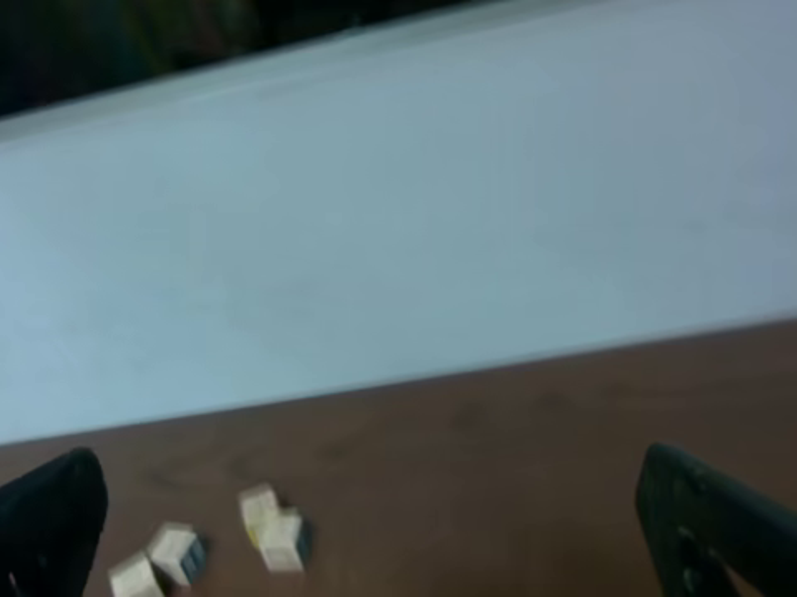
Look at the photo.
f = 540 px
Operator: is the gripper right of the block located at <175, 548>
Write 1 for yes and 0 for no.
Robot: 1
Operator: To aim straight at the block located at <175, 548>, how far up or down in the tool frame should the gripper travel?
Robot: Down 30.0 cm
Operator: What distance along the pointing axis separates the jaws from the block located at <175, 548>?
Robot: 24.2 cm
